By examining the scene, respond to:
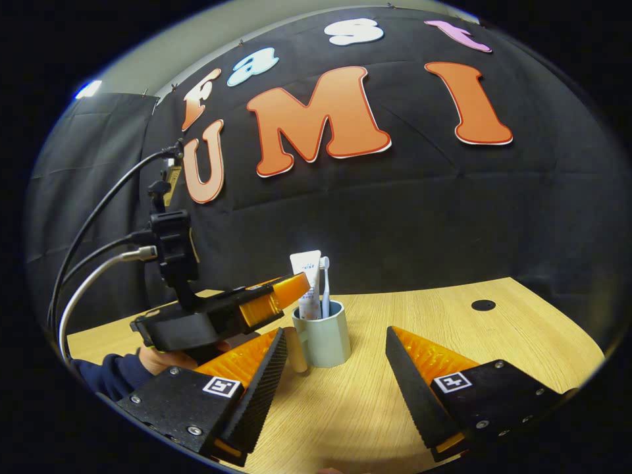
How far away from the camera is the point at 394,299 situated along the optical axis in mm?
454

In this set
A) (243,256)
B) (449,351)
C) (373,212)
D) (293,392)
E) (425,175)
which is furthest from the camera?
(243,256)

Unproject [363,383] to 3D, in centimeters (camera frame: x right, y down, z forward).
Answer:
(5.5, 20.5, 19.6)

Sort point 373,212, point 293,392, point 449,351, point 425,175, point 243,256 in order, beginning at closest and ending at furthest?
point 449,351, point 293,392, point 425,175, point 373,212, point 243,256

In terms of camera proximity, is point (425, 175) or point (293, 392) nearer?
point (293, 392)

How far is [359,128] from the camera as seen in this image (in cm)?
41.7

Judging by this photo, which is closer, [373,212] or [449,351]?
[449,351]

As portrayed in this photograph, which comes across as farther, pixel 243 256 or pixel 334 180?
pixel 243 256

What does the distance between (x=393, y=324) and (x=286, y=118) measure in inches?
23.31

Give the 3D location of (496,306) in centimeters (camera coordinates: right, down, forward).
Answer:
(34.1, 14.8, 27.0)

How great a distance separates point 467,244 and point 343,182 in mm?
335

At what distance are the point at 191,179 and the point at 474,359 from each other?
3.087 ft

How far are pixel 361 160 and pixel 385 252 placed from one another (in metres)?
0.253

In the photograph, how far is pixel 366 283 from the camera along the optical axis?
0.530 meters

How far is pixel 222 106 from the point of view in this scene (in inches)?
20.91

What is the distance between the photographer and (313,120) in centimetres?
44.8

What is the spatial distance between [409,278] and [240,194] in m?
0.540

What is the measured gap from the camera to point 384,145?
410 mm

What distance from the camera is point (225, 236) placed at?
2.222ft

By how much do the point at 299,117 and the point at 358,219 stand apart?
0.334m

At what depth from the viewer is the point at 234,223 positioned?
25.35 inches

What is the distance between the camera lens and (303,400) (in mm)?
178

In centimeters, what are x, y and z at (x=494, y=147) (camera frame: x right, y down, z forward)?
(39.2, -23.6, 30.3)
